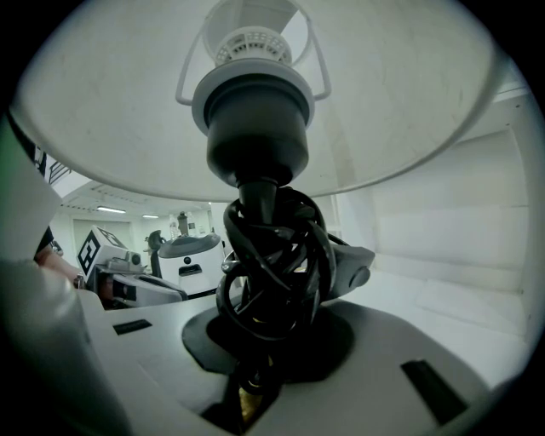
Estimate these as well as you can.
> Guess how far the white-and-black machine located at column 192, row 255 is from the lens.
0.807 metres
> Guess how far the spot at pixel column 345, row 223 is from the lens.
0.490 metres
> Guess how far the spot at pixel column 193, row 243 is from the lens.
0.861 metres
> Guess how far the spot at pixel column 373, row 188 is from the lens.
0.554 metres
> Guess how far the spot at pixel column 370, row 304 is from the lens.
0.331 metres
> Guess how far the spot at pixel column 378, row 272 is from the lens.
0.506 metres
